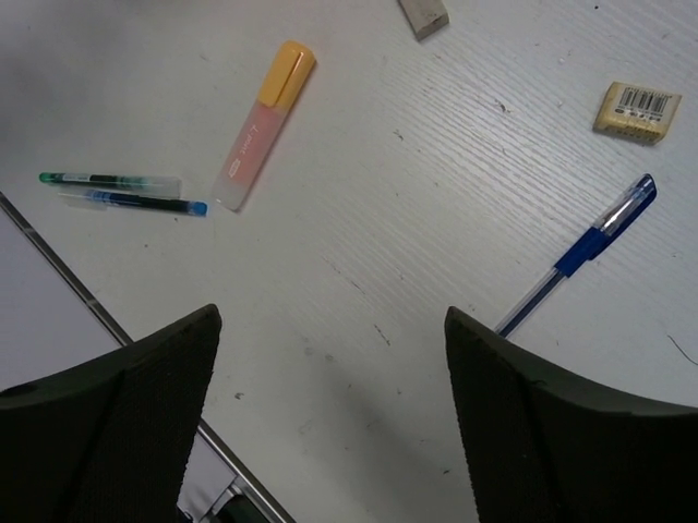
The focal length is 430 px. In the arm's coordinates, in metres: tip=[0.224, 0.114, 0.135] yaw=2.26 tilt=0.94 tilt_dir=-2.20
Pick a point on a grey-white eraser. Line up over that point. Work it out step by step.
Grey-white eraser: pixel (428, 15)
Spot straight below the gripper: (403, 296)
Offset right in the image ≈ 0.017 m
Offset up in the image ≈ 0.166 m
Image right, in the arm's axes = (cos(yaw), sin(yaw)) = (cos(2.26), sin(2.26)) = (-0.636, 0.772)
Image up, in the arm's axes = (-sin(yaw), cos(yaw)) = (-0.772, -0.636)
Move = offset right × image right + offset up × image up = 0.017 × (-0.636, 0.772) + 0.166 × (-0.772, -0.636) = (-0.139, -0.092) m
New position = tip + move = (0.224, 0.114) + (-0.139, -0.092) = (0.085, 0.022) m
Distance to move = √((-0.139)² + (-0.092)²) = 0.167 m
Already lined up (within 0.02 m)? 0.167 ≥ 0.02, so no
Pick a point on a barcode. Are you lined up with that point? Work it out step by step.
Barcode: pixel (634, 98)
Spot straight below the gripper: (403, 296)
Offset right in the image ≈ 0.121 m
Offset up in the image ≈ 0.105 m
Image right, in the arm's axes = (cos(yaw), sin(yaw)) = (cos(2.26), sin(2.26)) = (-0.636, 0.772)
Image up, in the arm's axes = (-sin(yaw), cos(yaw)) = (-0.772, -0.636)
Move = offset right × image right + offset up × image up = 0.121 × (-0.636, 0.772) + 0.105 × (-0.772, -0.636) = (-0.158, 0.027) m
New position = tip + move = (0.224, 0.114) + (-0.158, 0.027) = (0.066, 0.141) m
Distance to move = √((-0.158)² + 0.027²) = 0.160 m
Lined up (within 0.02 m)? 0.160 ≥ 0.02, so no
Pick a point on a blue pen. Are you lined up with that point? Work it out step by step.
Blue pen: pixel (640, 193)
Spot straight below the gripper: (403, 296)
Offset right in the image ≈ 0.127 m
Offset up in the image ≈ 0.058 m
Image right, in the arm's axes = (cos(yaw), sin(yaw)) = (cos(2.26), sin(2.26)) = (-0.636, 0.772)
Image up, in the arm's axes = (-sin(yaw), cos(yaw)) = (-0.772, -0.636)
Move = offset right × image right + offset up × image up = 0.127 × (-0.636, 0.772) + 0.058 × (-0.772, -0.636) = (-0.126, 0.061) m
New position = tip + move = (0.224, 0.114) + (-0.126, 0.061) = (0.098, 0.175) m
Distance to move = √((-0.126)² + 0.061²) = 0.140 m
Lined up (within 0.02 m)? 0.140 ≥ 0.02, so no
